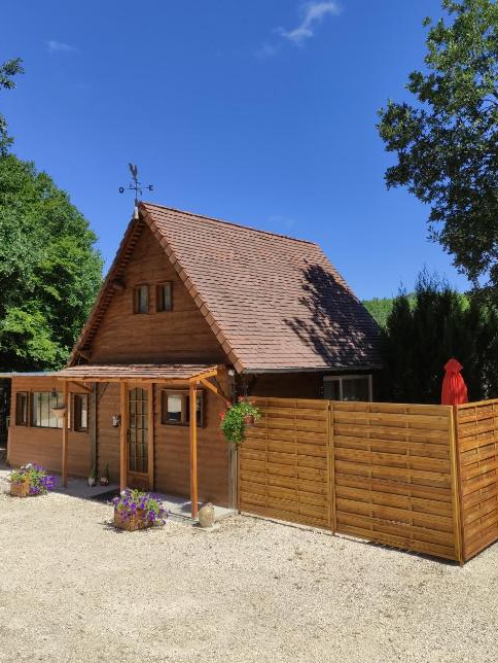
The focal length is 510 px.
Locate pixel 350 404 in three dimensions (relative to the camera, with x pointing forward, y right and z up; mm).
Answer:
(9653, 1934, -1377)

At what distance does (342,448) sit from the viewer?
980cm

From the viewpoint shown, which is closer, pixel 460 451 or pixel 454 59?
pixel 460 451

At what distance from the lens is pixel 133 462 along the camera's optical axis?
14.6 meters

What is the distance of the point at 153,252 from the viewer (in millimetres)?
14387

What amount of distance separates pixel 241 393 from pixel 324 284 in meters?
7.03

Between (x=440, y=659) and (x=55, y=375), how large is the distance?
503 inches

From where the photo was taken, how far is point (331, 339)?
14.5 meters

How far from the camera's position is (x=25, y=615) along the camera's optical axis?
7.08 m

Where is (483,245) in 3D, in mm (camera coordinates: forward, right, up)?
(12103, 5702, 2091)

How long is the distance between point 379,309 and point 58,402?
76.4 ft

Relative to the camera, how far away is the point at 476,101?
12252 millimetres

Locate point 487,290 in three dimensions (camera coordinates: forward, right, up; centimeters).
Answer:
(1272, 608, 104)

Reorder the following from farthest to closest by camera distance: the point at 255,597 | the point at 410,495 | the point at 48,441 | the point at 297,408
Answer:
the point at 48,441 > the point at 297,408 > the point at 410,495 > the point at 255,597

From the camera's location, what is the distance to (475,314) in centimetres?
1431

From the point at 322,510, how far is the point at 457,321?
23.5 ft

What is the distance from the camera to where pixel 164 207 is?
14.4m

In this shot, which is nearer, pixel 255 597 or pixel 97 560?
pixel 255 597

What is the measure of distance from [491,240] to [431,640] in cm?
902

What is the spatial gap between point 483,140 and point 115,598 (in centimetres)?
1257

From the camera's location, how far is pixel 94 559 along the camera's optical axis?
30.3 feet

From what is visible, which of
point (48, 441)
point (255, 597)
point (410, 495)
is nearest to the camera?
point (255, 597)

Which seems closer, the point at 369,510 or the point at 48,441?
the point at 369,510
